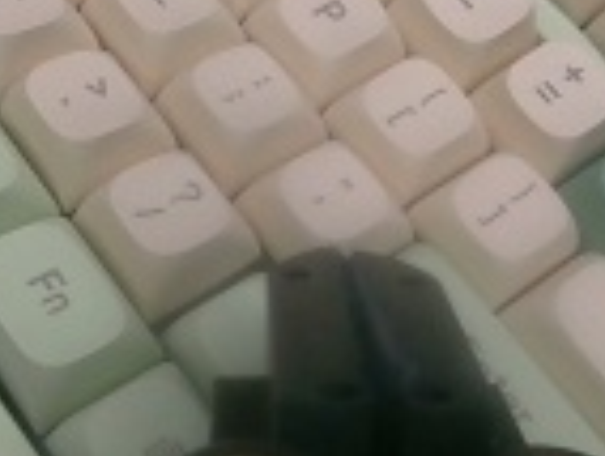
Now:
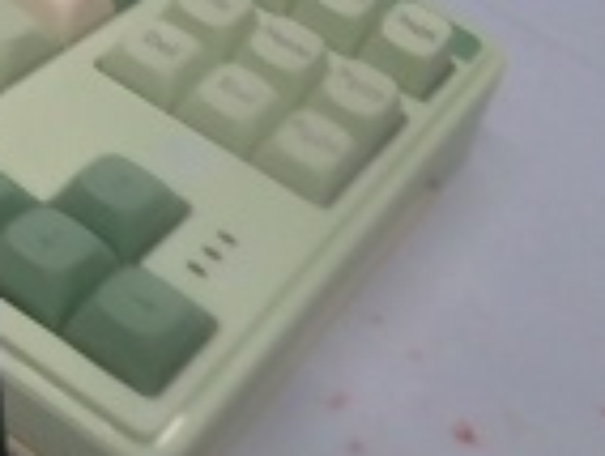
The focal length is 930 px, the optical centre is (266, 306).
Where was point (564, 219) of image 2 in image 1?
out of view
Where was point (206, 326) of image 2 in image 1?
out of view
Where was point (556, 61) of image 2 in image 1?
out of view
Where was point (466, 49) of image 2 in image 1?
out of view
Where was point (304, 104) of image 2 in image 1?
out of view
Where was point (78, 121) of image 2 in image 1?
out of view
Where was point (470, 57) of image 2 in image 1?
out of view
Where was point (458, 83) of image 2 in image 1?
out of view
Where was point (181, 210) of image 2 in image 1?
out of view
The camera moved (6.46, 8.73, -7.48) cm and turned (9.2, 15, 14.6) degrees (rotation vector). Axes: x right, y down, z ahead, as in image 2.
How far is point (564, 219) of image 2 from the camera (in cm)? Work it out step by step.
Same point in image 1: out of view, so can't triangulate
Estimated depth ≈ 24.8 cm
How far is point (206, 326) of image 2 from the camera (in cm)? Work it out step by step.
Same point in image 1: out of view, so can't triangulate
Estimated depth ≈ 15.7 cm
